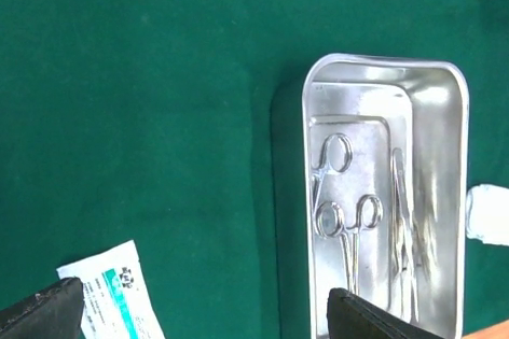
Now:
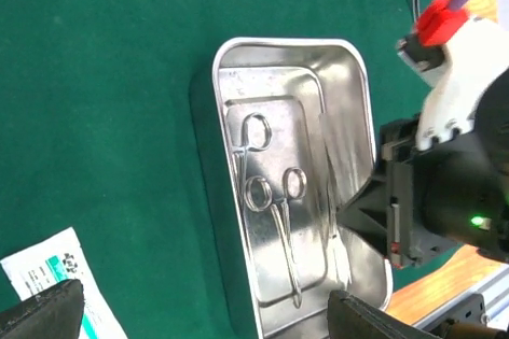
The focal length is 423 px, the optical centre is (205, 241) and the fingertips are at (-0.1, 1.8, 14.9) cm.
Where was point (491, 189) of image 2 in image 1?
out of view
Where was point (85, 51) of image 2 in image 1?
[169, 54]
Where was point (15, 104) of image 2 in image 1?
[91, 107]
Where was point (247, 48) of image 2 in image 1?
[342, 65]
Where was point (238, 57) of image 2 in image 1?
[329, 73]
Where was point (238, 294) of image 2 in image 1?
[294, 323]
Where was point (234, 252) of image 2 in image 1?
[296, 279]
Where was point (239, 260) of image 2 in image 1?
[301, 288]
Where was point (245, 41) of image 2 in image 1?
[342, 59]
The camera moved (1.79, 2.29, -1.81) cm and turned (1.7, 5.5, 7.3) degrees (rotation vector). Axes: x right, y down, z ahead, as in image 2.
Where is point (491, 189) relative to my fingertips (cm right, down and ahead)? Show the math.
Match in image 1: out of view, so can't triangulate
Depth by eye ≈ 23.1 cm
Right of the camera ≈ 15.9 cm
Down from the camera ≈ -2.9 cm
Offset = (right, down, depth) − fingertips = (15.9, -2.9, 23.1) − (-0.1, 1.8, 14.9) = (16.0, -4.7, 8.2) cm
Would closing now pinch that exact spot? no
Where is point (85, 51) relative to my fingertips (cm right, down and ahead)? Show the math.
Match in image 1: (169, 54)
Lens distortion: small
Corrected for the turn = (169, 54) rotated by (-1.7, -5.5, -7.3) degrees = (106, 75)
Shift in y = 75 − 51 = 24 px
Pixels from centre = 75 − 241 = -166 px
Depth = (focal length × move down − pixels from centre × move ahead) ÷ shift = (423 × 2.29 − (-166) × (-1.81)) ÷ 24 = (968.67 − 300.46) ÷ 24 = 668.21 ÷ 24 = 27.8 cm
Right of the camera ≈ -8.0 cm
Down from the camera ≈ -12.7 cm
Offset = (right, down, depth) − fingertips = (-8.0, -12.7, 27.8) − (-0.1, 1.8, 14.9) = (-7.9, -14.5, 12.9) cm
Would closing now pinch that exact spot? no
